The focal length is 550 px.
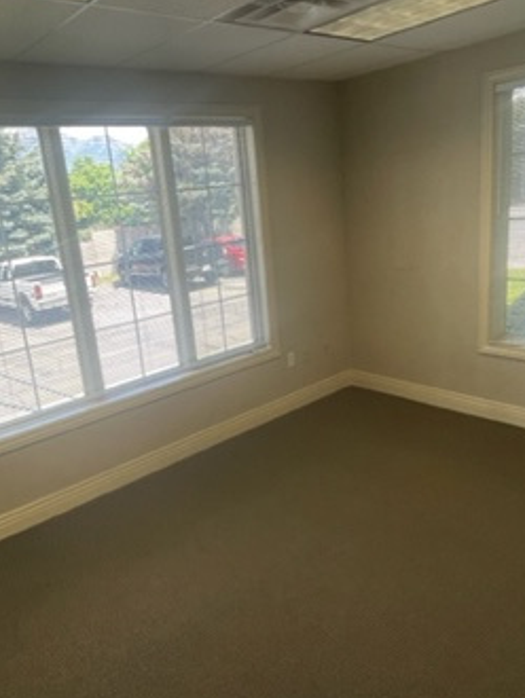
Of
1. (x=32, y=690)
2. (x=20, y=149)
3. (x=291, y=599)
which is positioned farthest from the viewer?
(x=20, y=149)

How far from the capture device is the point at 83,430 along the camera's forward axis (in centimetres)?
319

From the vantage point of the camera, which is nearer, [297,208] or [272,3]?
[272,3]

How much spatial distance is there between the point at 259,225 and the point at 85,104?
1400 mm

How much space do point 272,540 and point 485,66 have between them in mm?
3066

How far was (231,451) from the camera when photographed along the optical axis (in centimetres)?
372

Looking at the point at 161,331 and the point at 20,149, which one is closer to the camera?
the point at 20,149

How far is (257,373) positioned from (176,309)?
0.83 m

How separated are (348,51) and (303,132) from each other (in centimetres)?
83

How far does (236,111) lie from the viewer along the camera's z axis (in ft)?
11.9

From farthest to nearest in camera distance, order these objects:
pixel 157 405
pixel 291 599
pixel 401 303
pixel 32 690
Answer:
pixel 401 303
pixel 157 405
pixel 291 599
pixel 32 690

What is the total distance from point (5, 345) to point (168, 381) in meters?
1.05

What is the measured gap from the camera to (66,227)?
3.01 m

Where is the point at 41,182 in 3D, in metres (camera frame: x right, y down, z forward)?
(-1.21, -0.90, 2.93)

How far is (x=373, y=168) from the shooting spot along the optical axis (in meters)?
4.16

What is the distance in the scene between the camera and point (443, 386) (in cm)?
417

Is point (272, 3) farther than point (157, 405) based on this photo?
No

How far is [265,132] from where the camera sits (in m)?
3.85

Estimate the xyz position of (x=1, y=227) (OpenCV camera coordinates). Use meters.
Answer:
(-1.37, -0.63, 2.80)

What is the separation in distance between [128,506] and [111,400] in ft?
2.10

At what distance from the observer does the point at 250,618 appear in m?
2.26

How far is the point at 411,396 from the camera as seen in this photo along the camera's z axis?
438 centimetres

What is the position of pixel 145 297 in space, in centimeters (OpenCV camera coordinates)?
(-75, -33, 344)
